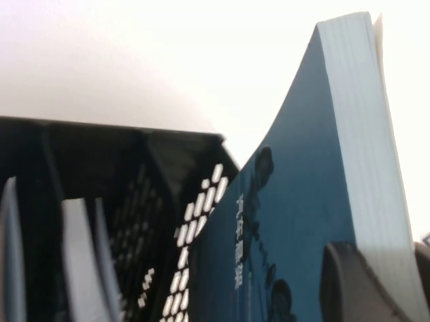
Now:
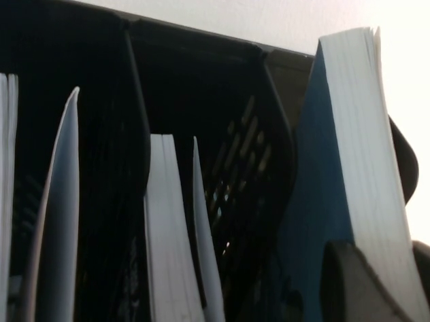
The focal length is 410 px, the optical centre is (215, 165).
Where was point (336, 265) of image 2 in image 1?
on the gripper
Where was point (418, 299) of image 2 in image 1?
on the gripper
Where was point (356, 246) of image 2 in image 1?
on the gripper
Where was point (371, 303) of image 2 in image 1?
on the gripper
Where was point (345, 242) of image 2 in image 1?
on the gripper
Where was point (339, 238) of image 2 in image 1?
on the gripper
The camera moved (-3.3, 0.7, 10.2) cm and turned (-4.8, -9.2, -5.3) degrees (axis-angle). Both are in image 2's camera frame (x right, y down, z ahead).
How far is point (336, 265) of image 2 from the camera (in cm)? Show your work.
Same point in image 1: it moves with the camera, so can't triangulate
Depth ≈ 9.4 cm
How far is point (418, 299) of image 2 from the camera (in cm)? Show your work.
Same point in image 1: it moves with the camera, so can't triangulate
Depth ≈ 10.1 cm
